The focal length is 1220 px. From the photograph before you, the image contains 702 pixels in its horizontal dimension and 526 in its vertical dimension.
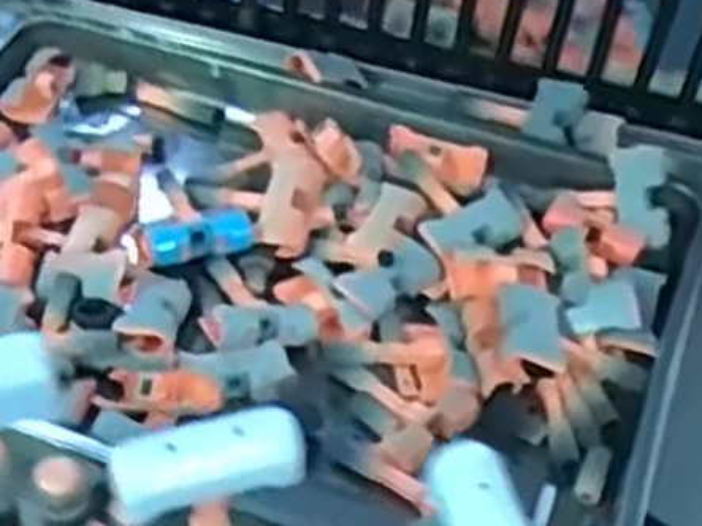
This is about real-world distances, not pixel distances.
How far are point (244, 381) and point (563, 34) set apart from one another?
452mm

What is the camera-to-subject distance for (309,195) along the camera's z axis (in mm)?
925

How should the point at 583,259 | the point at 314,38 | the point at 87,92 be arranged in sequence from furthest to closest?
the point at 314,38 > the point at 87,92 > the point at 583,259

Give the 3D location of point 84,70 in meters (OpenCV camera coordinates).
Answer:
(-0.229, -0.165, 1.042)

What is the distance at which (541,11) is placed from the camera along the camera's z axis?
1.127 metres

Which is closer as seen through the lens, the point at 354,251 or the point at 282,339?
the point at 282,339

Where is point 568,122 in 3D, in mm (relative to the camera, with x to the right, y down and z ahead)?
(177, -115, 1031)

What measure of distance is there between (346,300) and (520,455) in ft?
0.565

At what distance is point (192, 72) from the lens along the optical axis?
1.066 metres

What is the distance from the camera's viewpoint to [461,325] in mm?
875

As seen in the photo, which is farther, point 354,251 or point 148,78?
point 148,78

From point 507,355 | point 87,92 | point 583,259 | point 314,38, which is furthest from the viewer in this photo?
point 314,38

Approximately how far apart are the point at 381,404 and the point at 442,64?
444 mm

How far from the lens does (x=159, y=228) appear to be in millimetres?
872

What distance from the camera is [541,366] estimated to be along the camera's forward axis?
2.730 ft

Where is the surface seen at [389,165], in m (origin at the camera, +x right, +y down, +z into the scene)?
(0.029, -0.077, 0.984)

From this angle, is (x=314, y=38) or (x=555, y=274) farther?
(x=314, y=38)

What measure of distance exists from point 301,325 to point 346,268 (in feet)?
0.241

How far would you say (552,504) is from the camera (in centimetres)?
77.8

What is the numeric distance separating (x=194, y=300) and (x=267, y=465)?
0.385 metres

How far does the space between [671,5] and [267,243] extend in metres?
0.392

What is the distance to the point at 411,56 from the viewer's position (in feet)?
3.757

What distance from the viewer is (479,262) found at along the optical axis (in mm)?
901
